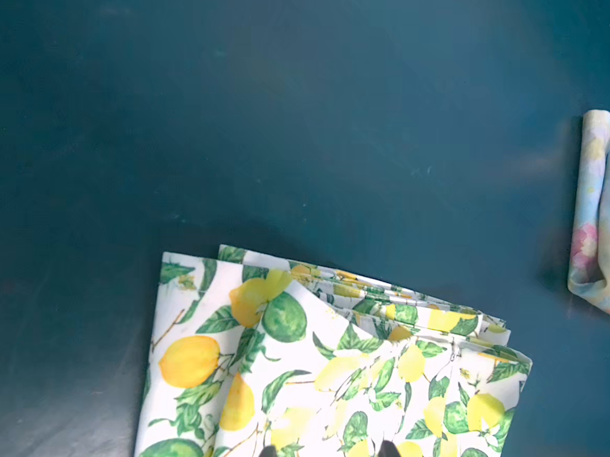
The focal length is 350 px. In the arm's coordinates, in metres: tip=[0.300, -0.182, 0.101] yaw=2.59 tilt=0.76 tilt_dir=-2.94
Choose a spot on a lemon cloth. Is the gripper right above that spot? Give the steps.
Lemon cloth: at (319, 361)
Spot straight below the gripper: (259, 374)
Offset right in the picture ≈ 0.026 m
Offset up in the picture ≈ 0.000 m
Picture right, in the arm's axes = (cos(yaw), sin(yaw)) = (cos(2.59), sin(2.59)) = (-0.852, 0.524)
Picture up, in the arm's axes = (-sin(yaw), cos(yaw)) = (-0.524, -0.852)
Move = offset right · picture right + offset up · picture up = 0.026 · (-0.852, 0.524) + 0.000 · (-0.524, -0.852) = (-0.022, 0.014) m
Target = tip + move = (0.300, -0.182) + (-0.022, 0.014) = (0.278, -0.168) m
Distance to move = √((-0.022)² + 0.014²) = 0.026 m
Lined up (within 0.02 m)? 0.026 ≥ 0.02, so no
